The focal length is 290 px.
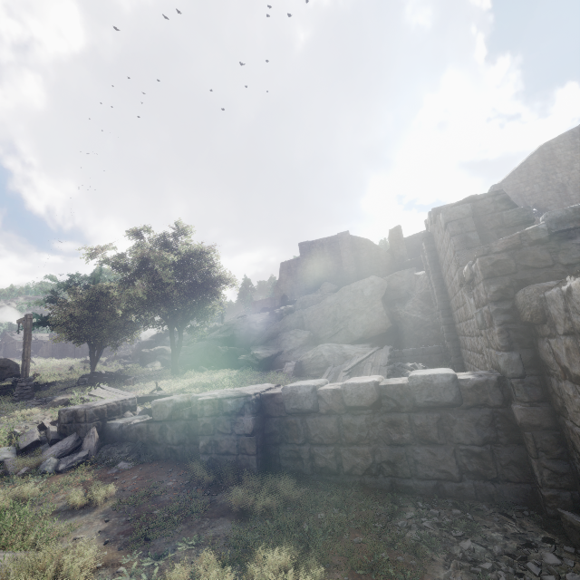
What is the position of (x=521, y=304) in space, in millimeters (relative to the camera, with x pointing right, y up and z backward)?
(2907, -188, -3641)

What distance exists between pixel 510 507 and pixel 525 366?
1.85 m

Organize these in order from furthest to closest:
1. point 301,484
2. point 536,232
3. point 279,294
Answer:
1. point 279,294
2. point 301,484
3. point 536,232

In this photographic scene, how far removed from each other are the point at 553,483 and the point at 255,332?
29.7 meters

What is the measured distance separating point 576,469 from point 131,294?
78.5 ft

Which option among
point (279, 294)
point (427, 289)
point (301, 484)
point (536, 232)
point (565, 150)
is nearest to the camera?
point (536, 232)

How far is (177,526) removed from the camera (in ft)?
12.8

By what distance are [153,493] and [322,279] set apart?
2891 centimetres

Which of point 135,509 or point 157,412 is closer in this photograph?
point 135,509

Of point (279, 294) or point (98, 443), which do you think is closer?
point (98, 443)

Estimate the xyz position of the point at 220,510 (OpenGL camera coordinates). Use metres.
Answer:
(-1.02, -3.25, -4.27)

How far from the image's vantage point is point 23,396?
613 inches

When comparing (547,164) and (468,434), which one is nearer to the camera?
(468,434)

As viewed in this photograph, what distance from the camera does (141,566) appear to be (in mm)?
3281

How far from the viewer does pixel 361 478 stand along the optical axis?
15.4 ft

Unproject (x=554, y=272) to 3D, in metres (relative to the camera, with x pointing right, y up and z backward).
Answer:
(3.45, 0.23, -3.79)

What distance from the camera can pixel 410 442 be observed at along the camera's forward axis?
14.7 ft

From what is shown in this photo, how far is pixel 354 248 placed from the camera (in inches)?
1261

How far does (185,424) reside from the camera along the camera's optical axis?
247 inches

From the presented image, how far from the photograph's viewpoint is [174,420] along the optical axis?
6406 mm

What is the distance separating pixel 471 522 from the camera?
3533 millimetres

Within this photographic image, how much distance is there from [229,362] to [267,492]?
81.3 feet

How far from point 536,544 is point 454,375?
1918mm
